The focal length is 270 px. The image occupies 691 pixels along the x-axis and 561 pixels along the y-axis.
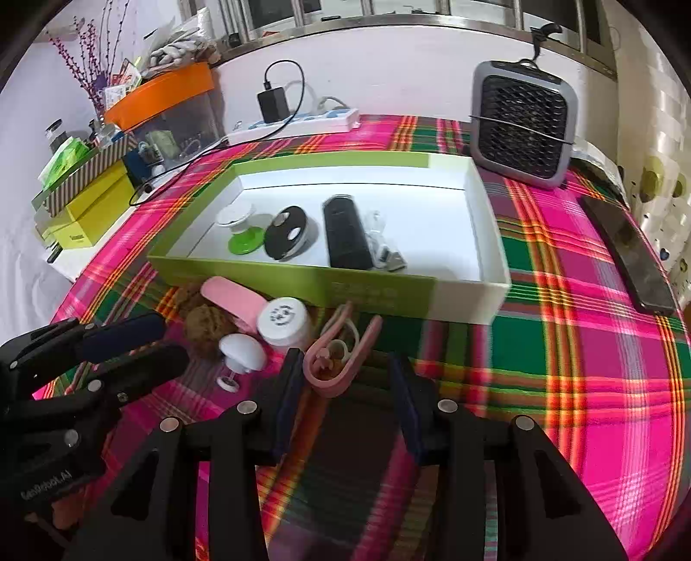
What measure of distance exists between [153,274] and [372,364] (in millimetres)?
219

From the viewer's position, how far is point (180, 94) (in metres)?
0.347

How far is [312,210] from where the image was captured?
0.224m

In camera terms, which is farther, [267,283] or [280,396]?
[267,283]

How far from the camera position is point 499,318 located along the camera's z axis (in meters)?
0.134

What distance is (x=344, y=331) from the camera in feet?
0.455

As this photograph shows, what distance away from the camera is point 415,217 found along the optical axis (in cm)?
20.0

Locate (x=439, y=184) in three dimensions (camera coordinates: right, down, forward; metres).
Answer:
(0.088, -0.096, 0.219)

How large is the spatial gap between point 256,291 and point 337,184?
145mm

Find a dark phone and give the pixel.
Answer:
(631, 255)

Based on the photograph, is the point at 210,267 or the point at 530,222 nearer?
the point at 210,267

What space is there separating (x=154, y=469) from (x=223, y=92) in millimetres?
709

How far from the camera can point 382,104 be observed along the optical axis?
1.368ft

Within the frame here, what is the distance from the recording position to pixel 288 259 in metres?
0.188

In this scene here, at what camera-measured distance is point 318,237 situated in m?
0.199

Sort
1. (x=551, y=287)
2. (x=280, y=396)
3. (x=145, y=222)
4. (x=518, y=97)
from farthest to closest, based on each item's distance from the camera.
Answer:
(x=145, y=222) → (x=518, y=97) → (x=551, y=287) → (x=280, y=396)

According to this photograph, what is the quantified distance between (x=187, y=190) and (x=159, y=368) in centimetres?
33.2

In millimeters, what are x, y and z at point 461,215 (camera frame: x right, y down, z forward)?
(96, -61, 195)

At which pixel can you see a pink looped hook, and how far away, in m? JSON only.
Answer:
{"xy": [335, 356], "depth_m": 0.133}
